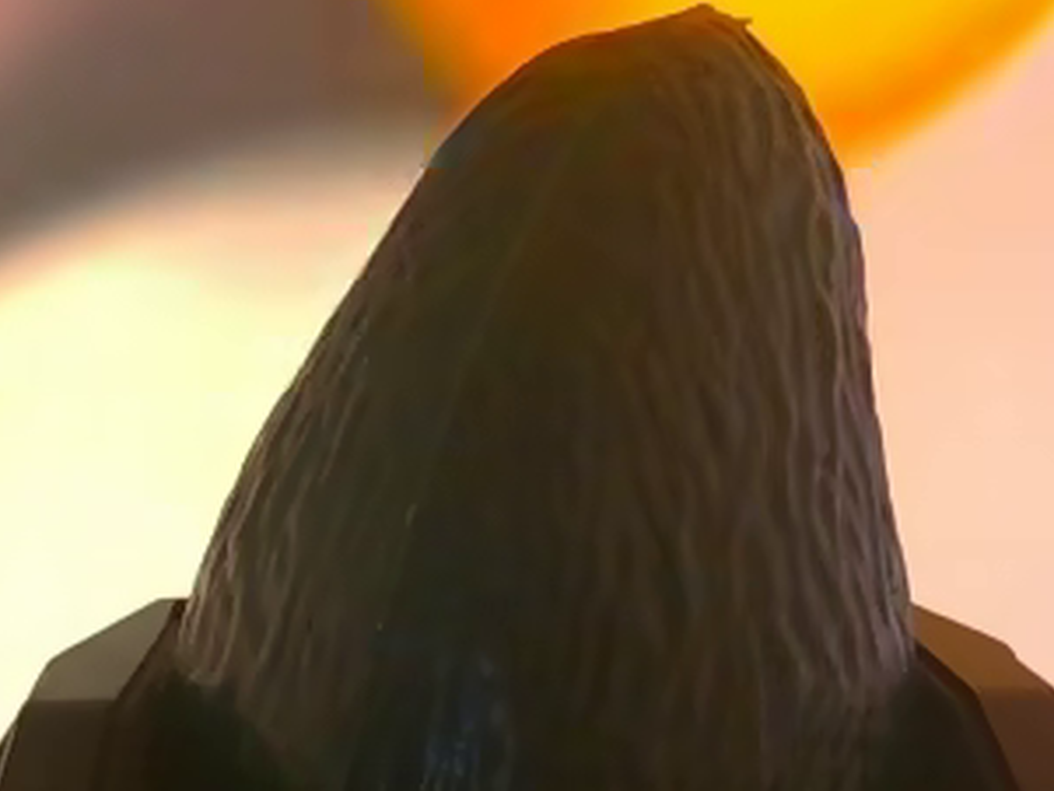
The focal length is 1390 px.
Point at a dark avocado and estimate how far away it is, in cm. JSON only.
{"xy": [544, 635], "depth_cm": 9.4}
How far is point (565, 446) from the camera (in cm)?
9.4
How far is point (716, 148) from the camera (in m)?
0.100
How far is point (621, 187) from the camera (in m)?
0.097
